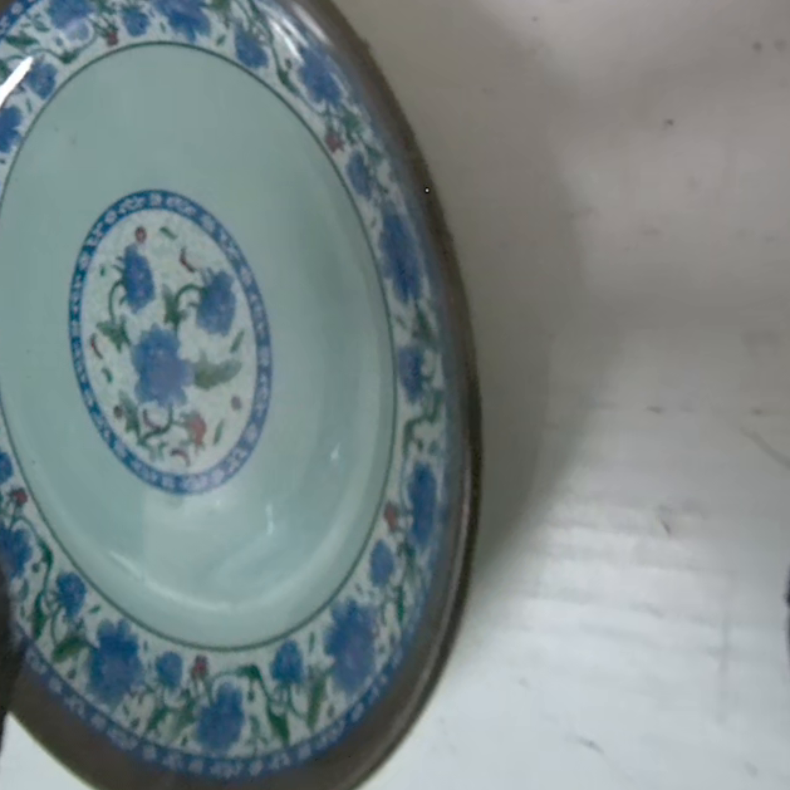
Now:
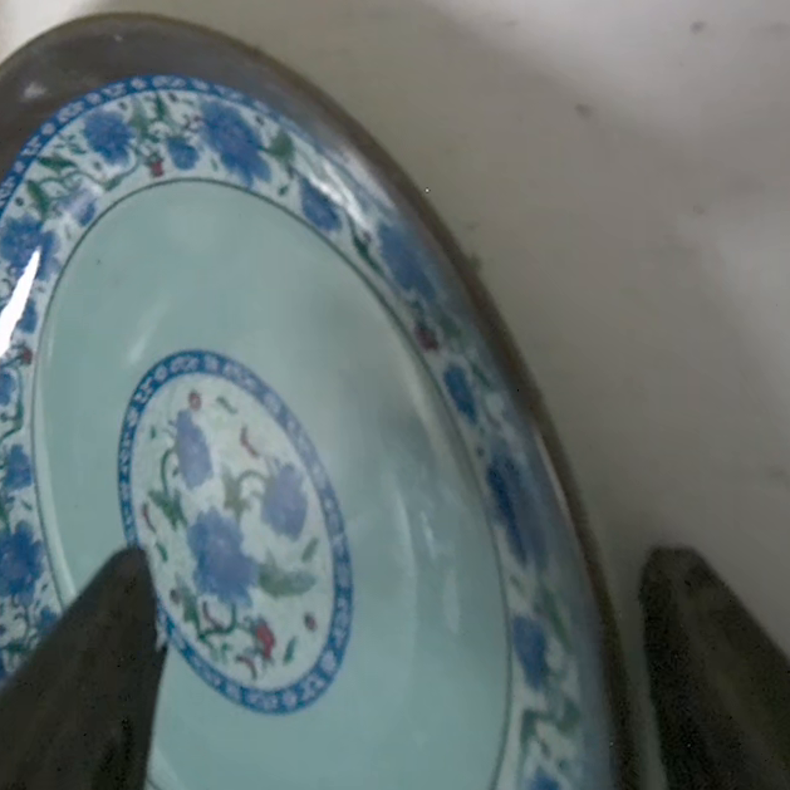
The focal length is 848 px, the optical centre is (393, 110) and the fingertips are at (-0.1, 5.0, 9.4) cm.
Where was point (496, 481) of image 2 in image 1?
[388, 245]
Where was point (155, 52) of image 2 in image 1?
out of view
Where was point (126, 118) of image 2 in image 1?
out of view
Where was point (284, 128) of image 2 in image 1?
out of view
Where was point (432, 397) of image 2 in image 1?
[338, 191]
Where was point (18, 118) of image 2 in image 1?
out of view
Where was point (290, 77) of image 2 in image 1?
out of view
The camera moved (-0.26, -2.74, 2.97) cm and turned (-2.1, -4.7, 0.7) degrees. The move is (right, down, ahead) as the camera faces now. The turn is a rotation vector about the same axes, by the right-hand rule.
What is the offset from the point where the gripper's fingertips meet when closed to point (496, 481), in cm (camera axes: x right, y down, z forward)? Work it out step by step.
In image 1: (388, 245)
Lens distortion: small
Without the rotation = (388, 245) rotated by (2.1, 4.7, -0.7) degrees = (459, 213)
Parallax in y = 213 - 481 = -268 px
Pixels from centre = 213 - 110 = 103 px
Depth = (focal length * move down - pixels from centre * move ahead) / parallax = (848 * (-2.74) - 103 * 2.97) / (-268) = (-2323.52 - 305.91) / (-268) = -2629.43 / (-268) = 9.8 cm
Right of the camera ≈ 1.2 cm
Down from the camera ≈ 4.0 cm
Offset = (right, down, depth) - fingertips = (1.2, 4.0, 9.8) - (-0.1, 5.0, 9.4) = (1.3, -1.0, 0.4) cm
Would closing now pinch that exact spot? maybe
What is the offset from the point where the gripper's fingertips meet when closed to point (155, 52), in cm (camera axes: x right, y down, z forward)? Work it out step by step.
In image 1: out of view, so can't triangulate
Depth ≈ 12.1 cm
Right of the camera = (x - centre x) * depth / focal length = (155 - 393) * 12.1 / 848 = -3.4 cm
Down from the camera = (y - centre y) * depth / focal length = (52 - 110) * 12.1 / 848 = -0.8 cm
Offset = (right, down, depth) - fingertips = (-3.4, -0.8, 12.1) - (-0.1, 5.0, 9.4) = (-3.3, -5.8, 2.7) cm
Would closing now pinch that exact spot? no
